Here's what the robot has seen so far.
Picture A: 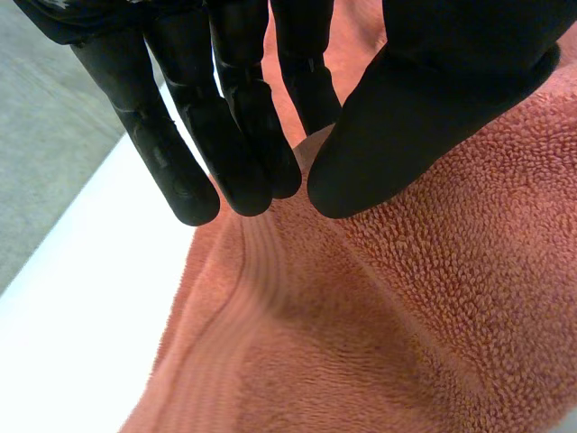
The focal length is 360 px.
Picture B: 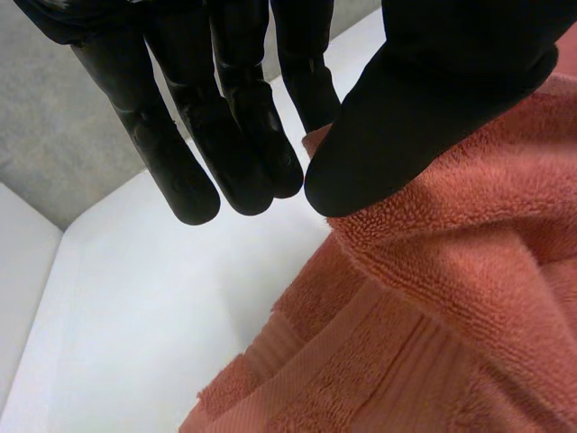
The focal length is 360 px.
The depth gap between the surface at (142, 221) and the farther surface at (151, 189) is 0.07 m.
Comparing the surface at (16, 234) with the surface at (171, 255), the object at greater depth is the surface at (16, 234).
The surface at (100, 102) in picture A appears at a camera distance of 0.60 m.
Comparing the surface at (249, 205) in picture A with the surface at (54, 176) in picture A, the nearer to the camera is the surface at (249, 205) in picture A.
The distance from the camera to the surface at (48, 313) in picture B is 0.43 m.
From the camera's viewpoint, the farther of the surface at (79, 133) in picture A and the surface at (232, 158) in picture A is the surface at (79, 133) in picture A.
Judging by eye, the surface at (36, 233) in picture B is 0.56 m from the camera.
